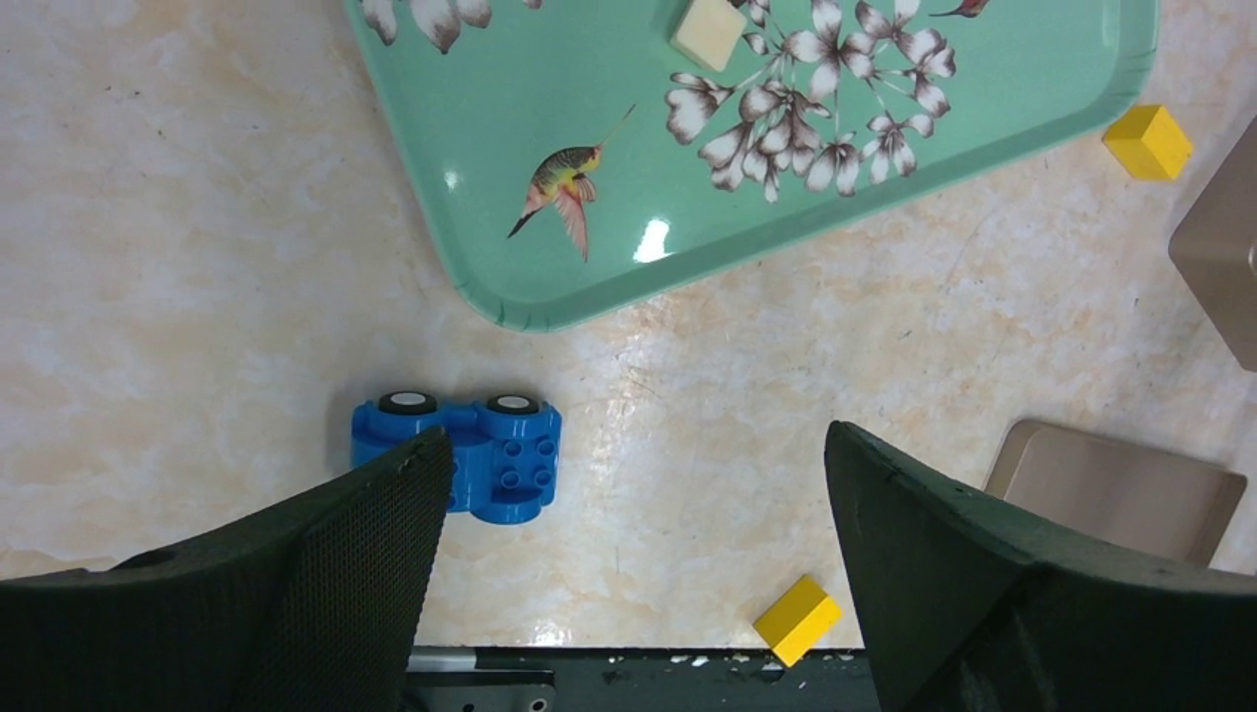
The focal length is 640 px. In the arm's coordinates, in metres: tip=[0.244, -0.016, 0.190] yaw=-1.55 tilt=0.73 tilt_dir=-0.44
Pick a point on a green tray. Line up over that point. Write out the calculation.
Green tray: at (512, 89)
Spot straight below the gripper: (511, 323)
Error right in the image ≈ 0.005 m
Error up in the image ≈ 0.101 m
Image right, in the arm's axes = (cos(yaw), sin(yaw)) = (cos(-1.55), sin(-1.55)) = (0.021, -1.000)
Image up, in the arm's axes = (-sin(yaw), cos(yaw)) = (1.000, 0.021)
Move = error right × image right + error up × image up = 0.005 × (0.021, -1.000) + 0.101 × (1.000, 0.021) = (0.101, -0.003) m
New position = tip + move = (0.244, -0.016) + (0.101, -0.003) = (0.345, -0.019) m
Length of the move = √(0.101² + (-0.003)²) = 0.101 m
Lined up already (within 0.02 m)? 0.101 ≥ 0.02, so no
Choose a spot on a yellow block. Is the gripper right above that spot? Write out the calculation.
Yellow block: at (1145, 140)
Spot straight below the gripper: (511, 323)
Error right in the image ≈ 0.401 m
Error up in the image ≈ 0.096 m
Image right, in the arm's axes = (cos(yaw), sin(yaw)) = (cos(-1.55), sin(-1.55)) = (0.021, -1.000)
Image up, in the arm's axes = (-sin(yaw), cos(yaw)) = (1.000, 0.021)
Move = error right × image right + error up × image up = 0.401 × (0.021, -1.000) + 0.096 × (1.000, 0.021) = (0.104, -0.399) m
New position = tip + move = (0.244, -0.016) + (0.104, -0.399) = (0.348, -0.415) m
Length of the move = √(0.104² + (-0.399)²) = 0.412 m
Lined up (within 0.02 m)? 0.412 ≥ 0.02, so no
